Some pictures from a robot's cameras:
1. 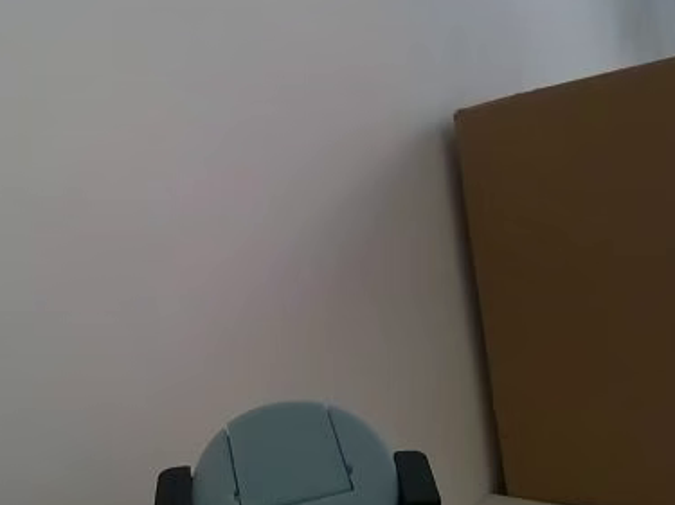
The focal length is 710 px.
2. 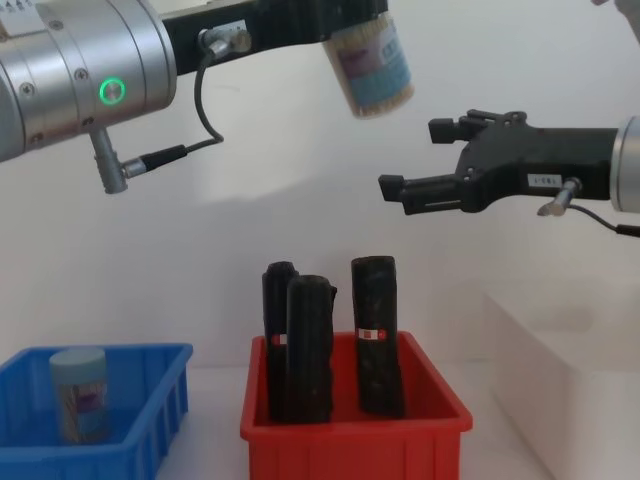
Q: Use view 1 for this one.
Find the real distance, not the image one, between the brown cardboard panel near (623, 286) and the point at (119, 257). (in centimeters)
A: 56.5 centimetres.
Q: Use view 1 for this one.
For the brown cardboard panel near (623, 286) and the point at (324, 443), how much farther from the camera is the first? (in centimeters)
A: 64.2 centimetres.
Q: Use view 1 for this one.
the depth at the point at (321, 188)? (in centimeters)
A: 74.4 centimetres.
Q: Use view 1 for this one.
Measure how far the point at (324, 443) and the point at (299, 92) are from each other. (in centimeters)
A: 58.5 centimetres.
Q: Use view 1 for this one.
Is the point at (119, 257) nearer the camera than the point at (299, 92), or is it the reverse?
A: The point at (119, 257).
